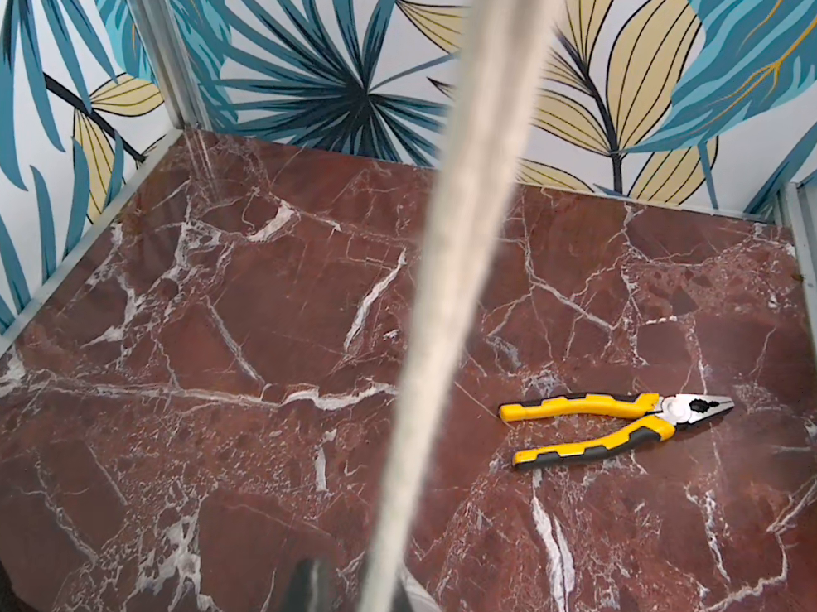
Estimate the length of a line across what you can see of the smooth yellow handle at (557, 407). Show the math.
Actual size ≈ 12.4 cm
Edges: (499, 409), (659, 404)
Size in pixels = √((659 - 499)² + (409 - 404)²) = 160 px
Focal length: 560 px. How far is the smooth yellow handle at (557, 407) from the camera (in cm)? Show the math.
Distance from the camera = focal length × actual size / size in pixels = 560 × 12.4 / 160 = 43.4 cm
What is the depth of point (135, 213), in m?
0.664
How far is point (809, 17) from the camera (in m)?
0.480
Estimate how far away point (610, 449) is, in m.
0.424
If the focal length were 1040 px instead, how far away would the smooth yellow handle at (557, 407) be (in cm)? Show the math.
Distance from the camera = focal length × actual size / size in pixels = 1040 × 12.4 / 160 = 80.6 cm
